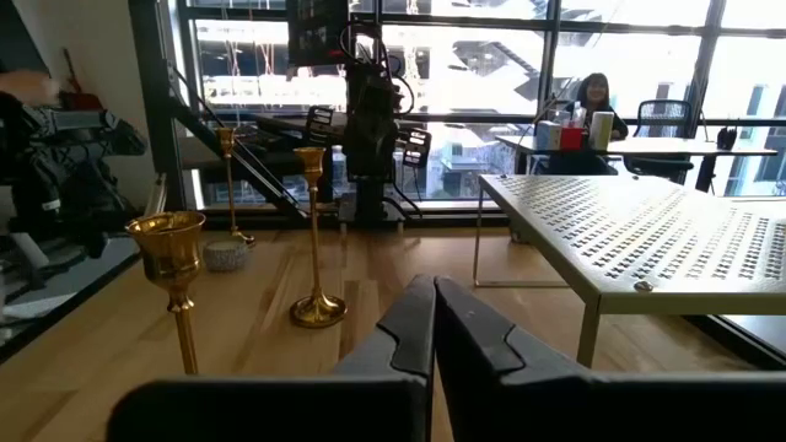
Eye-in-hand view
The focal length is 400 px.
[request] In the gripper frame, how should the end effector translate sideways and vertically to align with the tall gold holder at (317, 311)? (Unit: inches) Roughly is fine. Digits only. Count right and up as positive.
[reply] -4, -8
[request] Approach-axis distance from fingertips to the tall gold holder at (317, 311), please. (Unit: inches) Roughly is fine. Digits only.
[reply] 12
